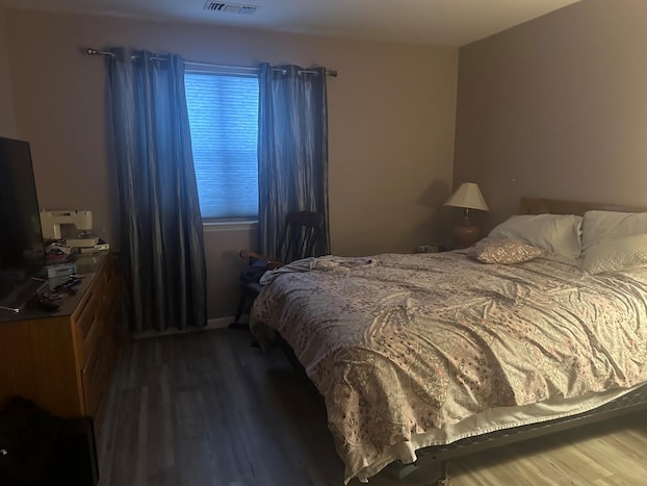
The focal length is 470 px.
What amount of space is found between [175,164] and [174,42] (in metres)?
0.92

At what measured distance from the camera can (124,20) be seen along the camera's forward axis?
337 cm

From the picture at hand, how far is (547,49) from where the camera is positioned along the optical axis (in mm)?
3401

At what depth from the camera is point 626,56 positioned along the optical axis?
2883 mm

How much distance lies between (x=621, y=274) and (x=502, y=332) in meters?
1.04

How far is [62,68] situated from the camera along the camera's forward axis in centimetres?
331

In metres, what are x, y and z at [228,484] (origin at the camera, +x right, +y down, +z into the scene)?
(-0.41, 1.03, 2.01)

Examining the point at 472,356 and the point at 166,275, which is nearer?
the point at 472,356

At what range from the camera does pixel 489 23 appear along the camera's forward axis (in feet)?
11.8

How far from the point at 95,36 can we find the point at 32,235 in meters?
1.77

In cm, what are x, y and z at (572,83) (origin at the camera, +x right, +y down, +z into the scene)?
(173, -111, 324)

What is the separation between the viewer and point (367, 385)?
1.74m

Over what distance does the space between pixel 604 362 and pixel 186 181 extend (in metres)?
2.92

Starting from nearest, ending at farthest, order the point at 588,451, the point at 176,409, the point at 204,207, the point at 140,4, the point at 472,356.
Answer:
the point at 472,356 → the point at 588,451 → the point at 176,409 → the point at 140,4 → the point at 204,207

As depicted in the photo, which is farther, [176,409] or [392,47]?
[392,47]

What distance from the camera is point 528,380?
1921 millimetres

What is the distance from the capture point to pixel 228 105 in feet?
12.3

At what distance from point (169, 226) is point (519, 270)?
2.52 meters

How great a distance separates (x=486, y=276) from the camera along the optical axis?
2.69 m

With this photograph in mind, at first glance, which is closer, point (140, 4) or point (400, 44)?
point (140, 4)

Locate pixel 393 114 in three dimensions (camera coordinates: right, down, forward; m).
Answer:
(0.64, -1.16, 4.24)

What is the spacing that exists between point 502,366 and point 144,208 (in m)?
2.76

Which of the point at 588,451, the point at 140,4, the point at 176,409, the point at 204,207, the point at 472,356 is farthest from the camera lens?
the point at 204,207
